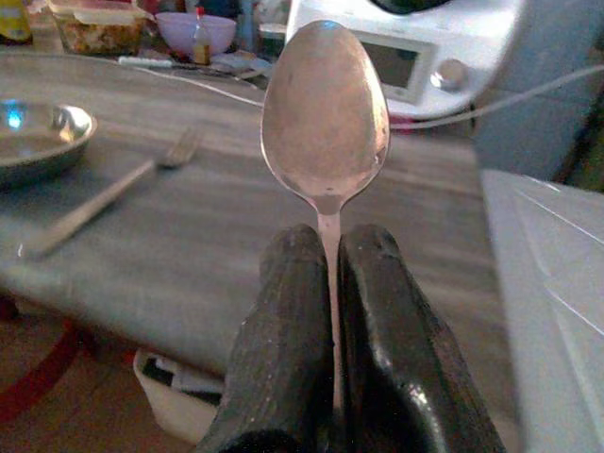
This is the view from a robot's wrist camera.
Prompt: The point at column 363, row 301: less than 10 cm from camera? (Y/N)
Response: Y

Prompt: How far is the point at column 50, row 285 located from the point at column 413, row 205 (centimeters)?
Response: 26.5 cm

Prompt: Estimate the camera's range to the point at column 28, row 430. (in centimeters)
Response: 81.7 cm

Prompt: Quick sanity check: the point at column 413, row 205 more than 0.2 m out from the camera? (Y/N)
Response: Y

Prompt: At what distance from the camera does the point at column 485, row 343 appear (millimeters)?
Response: 201 mm

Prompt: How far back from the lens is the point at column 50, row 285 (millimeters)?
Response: 213 mm

